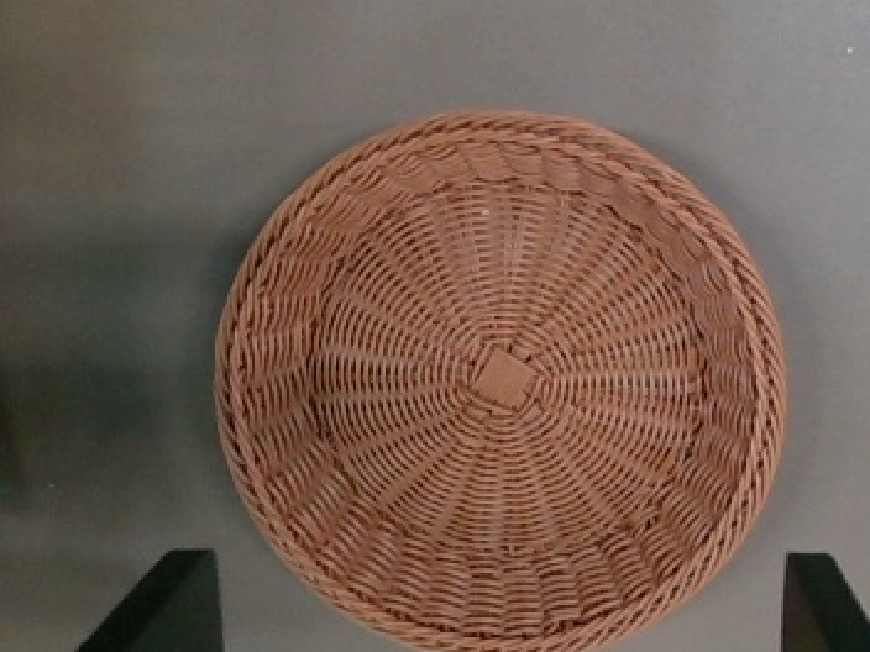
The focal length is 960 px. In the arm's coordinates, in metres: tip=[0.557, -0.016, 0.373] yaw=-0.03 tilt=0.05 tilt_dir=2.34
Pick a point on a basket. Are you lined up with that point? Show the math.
Basket: at (505, 371)
Going straight down, the gripper lands at: (575, 268)
Gap right in the picture ≈ -0.039 m
Gap up in the picture ≈ -0.057 m
Picture right, in the arm's axes = (cos(yaw), sin(yaw)) = (cos(-0.03), sin(-0.03)) = (1.000, -0.030)
Picture up, in the arm's axes = (-sin(yaw), cos(yaw)) = (0.030, 1.000)
Move = gap right × picture right + gap up × picture up = -0.039 × (1.000, -0.030) + (-0.057) × (0.030, 1.000) = (-0.041, -0.056) m
New position = tip + move = (0.557, -0.016) + (-0.041, -0.056) = (0.516, -0.072) m
Distance to move = √((-0.041)² + (-0.056)²) = 0.069 m
Lined up (within 0.02 m)? 0.069 ≥ 0.02, so no
